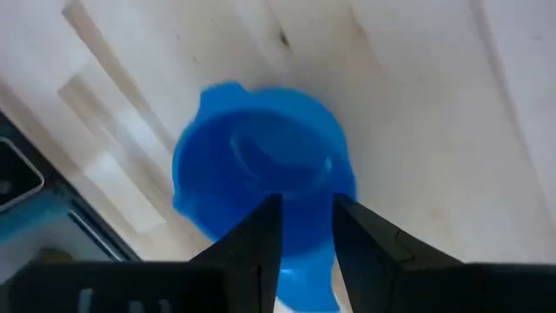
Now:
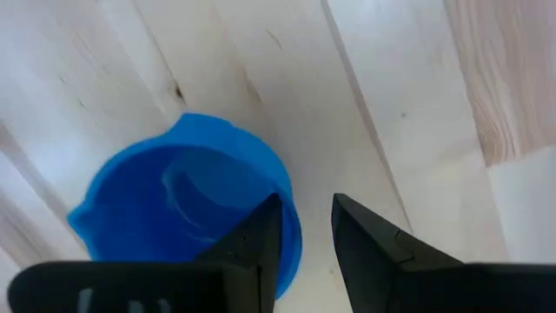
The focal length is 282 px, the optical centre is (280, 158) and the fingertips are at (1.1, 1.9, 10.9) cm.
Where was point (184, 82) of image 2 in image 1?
[290, 29]
